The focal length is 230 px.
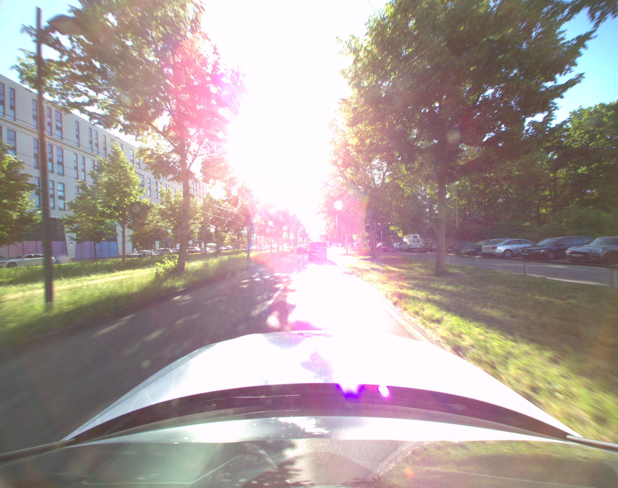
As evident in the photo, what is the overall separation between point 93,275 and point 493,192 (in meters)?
53.0

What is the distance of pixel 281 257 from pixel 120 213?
49.3 feet

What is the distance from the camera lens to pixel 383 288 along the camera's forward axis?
281 inches

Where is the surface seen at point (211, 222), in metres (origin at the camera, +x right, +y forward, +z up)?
(-16.74, 38.06, 3.25)

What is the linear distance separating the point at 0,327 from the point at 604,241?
23.9 metres

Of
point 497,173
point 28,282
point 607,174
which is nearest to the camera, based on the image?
point 497,173

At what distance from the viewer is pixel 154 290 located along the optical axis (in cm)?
663

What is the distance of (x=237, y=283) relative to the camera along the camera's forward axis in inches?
372

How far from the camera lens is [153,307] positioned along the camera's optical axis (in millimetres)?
5838

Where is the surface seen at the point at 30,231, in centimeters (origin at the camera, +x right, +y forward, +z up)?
(-2618, 2142, 102)

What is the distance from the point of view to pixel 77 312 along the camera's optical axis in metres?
4.61

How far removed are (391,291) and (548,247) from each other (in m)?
15.6

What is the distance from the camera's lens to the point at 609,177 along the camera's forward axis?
3583 centimetres

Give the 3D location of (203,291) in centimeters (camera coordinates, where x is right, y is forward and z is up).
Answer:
(-369, 779, -163)

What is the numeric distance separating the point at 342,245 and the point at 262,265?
42.5 meters

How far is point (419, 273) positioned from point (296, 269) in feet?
22.5

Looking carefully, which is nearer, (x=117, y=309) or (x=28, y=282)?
(x=117, y=309)

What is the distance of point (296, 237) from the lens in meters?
69.2

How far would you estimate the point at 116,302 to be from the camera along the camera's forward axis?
18.1 ft

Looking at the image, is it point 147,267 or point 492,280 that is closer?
point 492,280

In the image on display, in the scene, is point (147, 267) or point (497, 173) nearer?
point (497, 173)

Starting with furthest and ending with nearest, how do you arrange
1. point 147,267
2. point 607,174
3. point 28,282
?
point 607,174 → point 147,267 → point 28,282

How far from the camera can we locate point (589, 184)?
108ft
